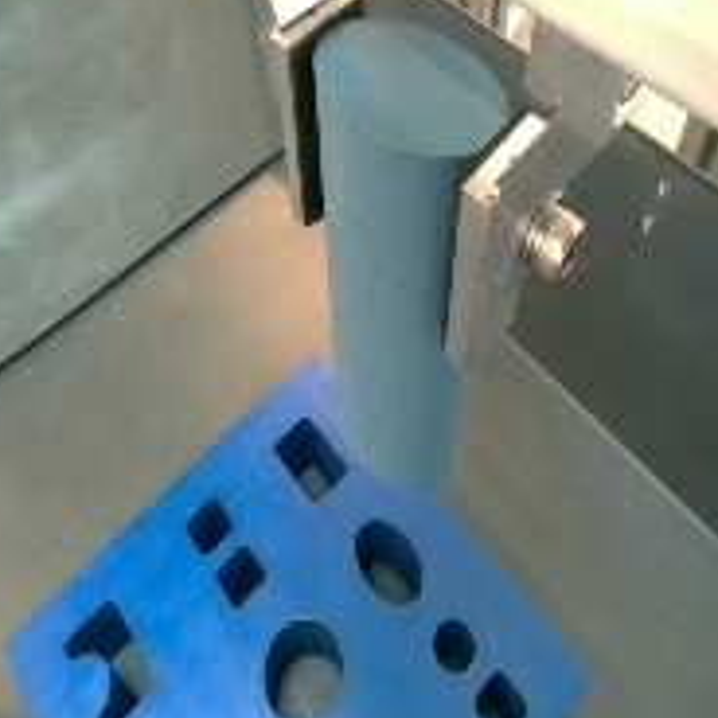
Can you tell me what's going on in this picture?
Metal gripper jaws are holding a blue-grey cylinder upright beside a blue board with round, square and other shaped holes, with grey metal-looking panels around it.
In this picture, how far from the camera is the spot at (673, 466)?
Around 40.7 centimeters
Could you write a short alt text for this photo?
A gripper holds a blue-grey cylinder near a bright blue board with cut-out holes.
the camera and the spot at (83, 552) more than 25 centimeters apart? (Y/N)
Y
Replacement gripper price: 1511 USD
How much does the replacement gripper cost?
The replacement gripper costs 1511 USD.
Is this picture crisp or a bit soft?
It's a bit soft, with fine details looking blurred.
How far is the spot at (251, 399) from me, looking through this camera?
Around 46.0 centimeters
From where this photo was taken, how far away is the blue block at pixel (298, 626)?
Around 33.9 centimeters
